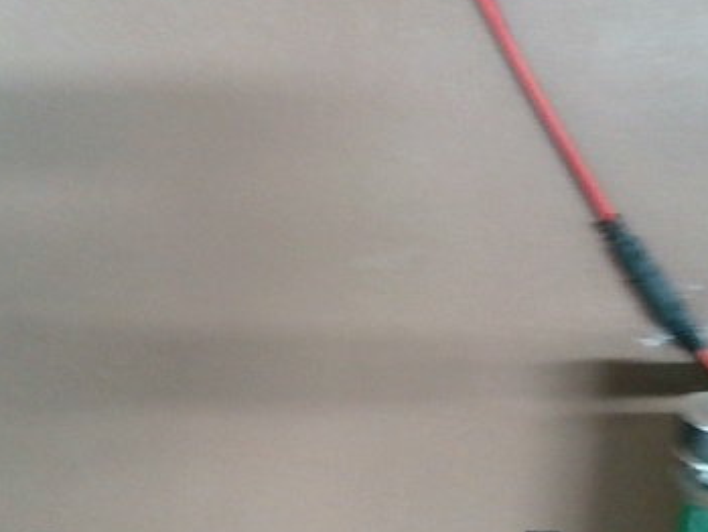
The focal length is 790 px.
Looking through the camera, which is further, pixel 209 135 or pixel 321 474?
pixel 321 474

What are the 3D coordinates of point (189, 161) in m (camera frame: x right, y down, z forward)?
(-0.057, -0.036, 0.270)

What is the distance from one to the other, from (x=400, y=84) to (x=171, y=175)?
0.277 ft

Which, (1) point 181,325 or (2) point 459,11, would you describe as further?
(1) point 181,325

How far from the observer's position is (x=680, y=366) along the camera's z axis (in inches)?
11.43

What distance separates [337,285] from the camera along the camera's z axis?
0.928 ft

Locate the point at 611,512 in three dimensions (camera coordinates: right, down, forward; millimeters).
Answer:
(101, 96, 309)

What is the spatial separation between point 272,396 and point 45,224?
103 mm

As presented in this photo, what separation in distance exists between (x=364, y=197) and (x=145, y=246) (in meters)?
0.080

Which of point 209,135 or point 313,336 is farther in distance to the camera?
point 313,336

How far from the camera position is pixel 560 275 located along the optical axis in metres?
0.280

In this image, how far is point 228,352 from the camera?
0.291 metres

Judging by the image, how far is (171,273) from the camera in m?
0.282

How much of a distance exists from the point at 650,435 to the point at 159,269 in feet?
0.635

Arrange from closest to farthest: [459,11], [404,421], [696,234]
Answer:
[459,11]
[696,234]
[404,421]

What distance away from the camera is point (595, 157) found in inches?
10.54

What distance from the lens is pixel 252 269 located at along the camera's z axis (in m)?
0.281

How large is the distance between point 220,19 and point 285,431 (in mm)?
151

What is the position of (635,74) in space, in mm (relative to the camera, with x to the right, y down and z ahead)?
(93, -63, 260)

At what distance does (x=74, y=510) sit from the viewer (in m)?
0.312

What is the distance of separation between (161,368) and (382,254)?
0.306 feet

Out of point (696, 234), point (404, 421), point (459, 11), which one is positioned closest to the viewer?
point (459, 11)

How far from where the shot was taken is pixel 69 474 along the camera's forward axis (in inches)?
12.09
